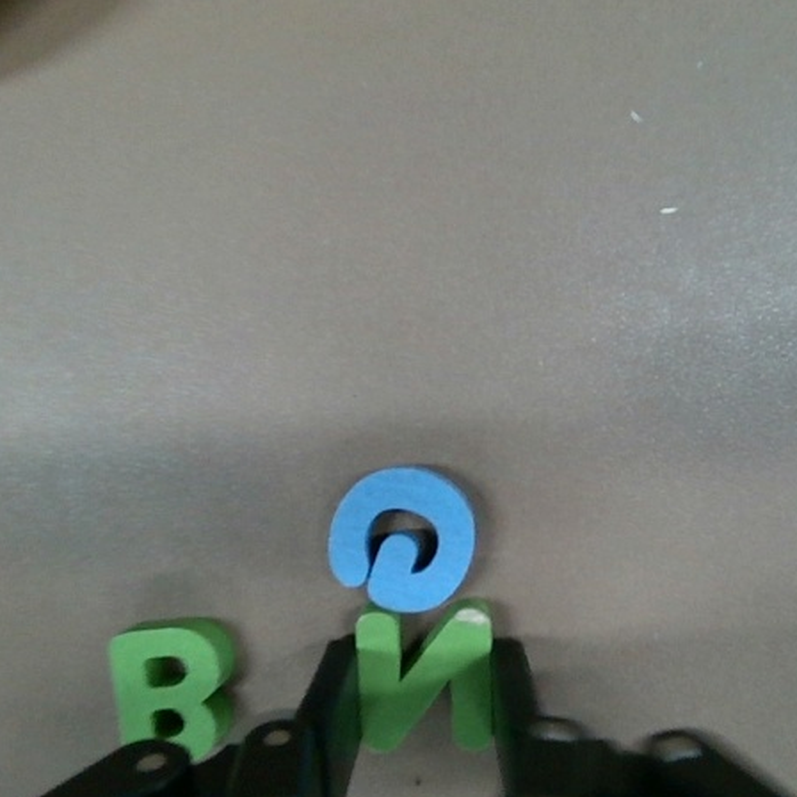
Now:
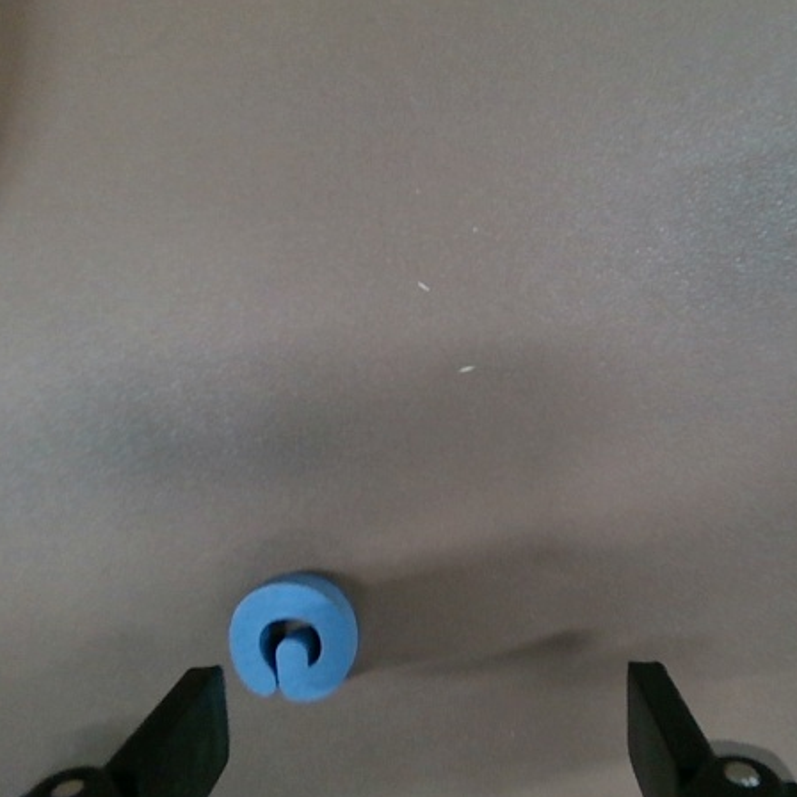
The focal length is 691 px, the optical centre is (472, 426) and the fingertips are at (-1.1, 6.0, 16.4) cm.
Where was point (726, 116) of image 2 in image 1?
out of view
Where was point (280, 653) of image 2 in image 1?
[385, 548]
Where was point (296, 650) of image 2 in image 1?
[404, 549]
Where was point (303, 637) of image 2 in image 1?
[415, 539]
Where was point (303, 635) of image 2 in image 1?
[416, 537]
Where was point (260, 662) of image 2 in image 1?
[360, 548]
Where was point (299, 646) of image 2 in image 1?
[409, 547]
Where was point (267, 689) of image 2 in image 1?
[354, 581]
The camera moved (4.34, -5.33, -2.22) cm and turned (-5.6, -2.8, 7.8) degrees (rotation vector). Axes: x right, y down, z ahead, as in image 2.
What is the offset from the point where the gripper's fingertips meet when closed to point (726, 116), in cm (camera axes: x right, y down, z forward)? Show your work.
Match in image 1: out of view, so can't triangulate
Estimated depth ≈ 15.1 cm
Right of the camera = (x - centre x) · depth / focal length = (726 - 472) · 15.1 / 691 = 5.6 cm
Down from the camera = (y - centre y) · depth / focal length = (116 - 426) · 15.1 / 691 = -6.8 cm
Offset = (right, down, depth) - fingertips = (5.6, -6.8, 15.1) - (-1.1, 6.0, 16.4) = (6.7, -12.8, -1.3) cm
Between the fingers? no
